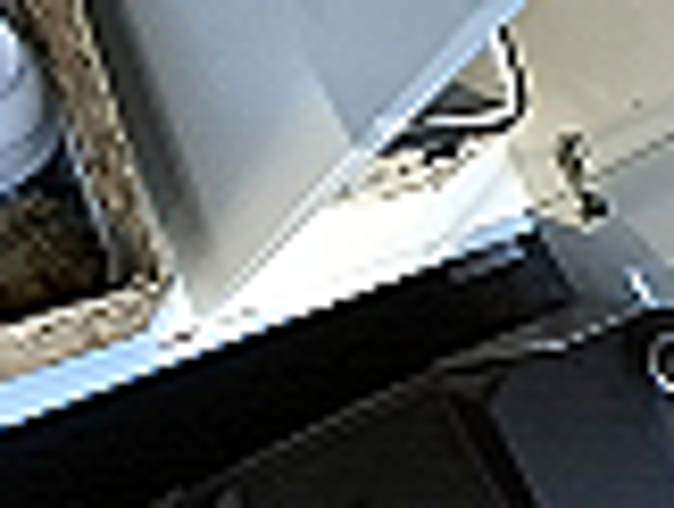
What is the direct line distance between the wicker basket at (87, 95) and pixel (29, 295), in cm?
The distance is about 16.2 centimeters.
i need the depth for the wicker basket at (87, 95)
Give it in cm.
I'd say 55.8 centimeters.
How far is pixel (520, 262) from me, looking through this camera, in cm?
The camera is 90.6 centimeters from pixel (520, 262).
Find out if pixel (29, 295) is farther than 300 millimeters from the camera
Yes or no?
Yes.
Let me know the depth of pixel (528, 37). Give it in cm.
Roughly 73.9 centimeters.
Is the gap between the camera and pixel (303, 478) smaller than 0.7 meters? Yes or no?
Yes.
